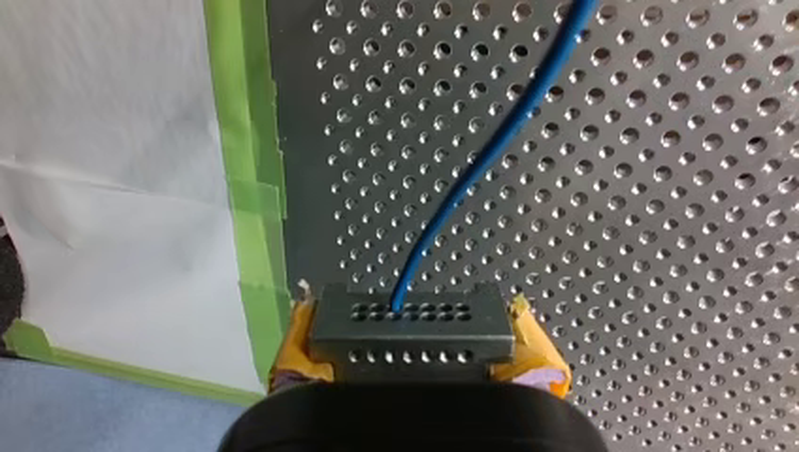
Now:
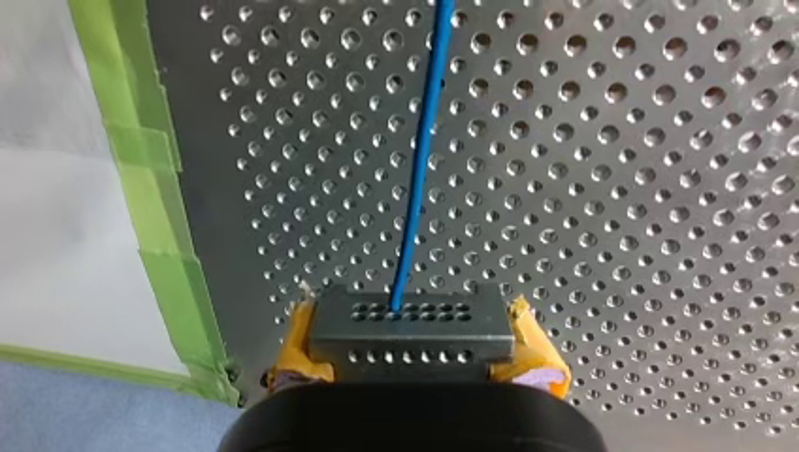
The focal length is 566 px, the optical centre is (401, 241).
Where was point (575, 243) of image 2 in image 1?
[620, 291]
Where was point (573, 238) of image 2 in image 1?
[619, 287]
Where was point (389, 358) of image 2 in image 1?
moved
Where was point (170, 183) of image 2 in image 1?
[275, 228]
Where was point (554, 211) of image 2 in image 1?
[603, 264]
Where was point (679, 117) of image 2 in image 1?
[710, 191]
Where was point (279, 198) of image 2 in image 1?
[366, 243]
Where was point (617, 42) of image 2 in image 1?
[659, 131]
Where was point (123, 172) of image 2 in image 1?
[236, 217]
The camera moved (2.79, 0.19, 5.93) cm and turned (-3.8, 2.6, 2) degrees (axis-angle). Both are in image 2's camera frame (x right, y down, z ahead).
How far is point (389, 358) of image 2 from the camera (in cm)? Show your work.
Same point in image 1: it moved, so can't triangulate
Estimated depth ~ 11.5 cm
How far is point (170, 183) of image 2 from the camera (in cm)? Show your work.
Same point in image 1: (275, 228)
Lens distortion: small
Without the rotation = (275, 228) rotated by (3.8, -2.6, -2) degrees = (246, 195)
Disparity in x = 246 - 170 = 76 px
Pixels from centre = 246 - 401 = -155 px
Depth = (focal length * move right - pixels from centre * move ahead) / disparity = (566 * 2.79 - (-155) * 5.93) / 76 = (1579.14 - (-919.15)) / 76 = 2498.29 / 76 = 32.9 cm
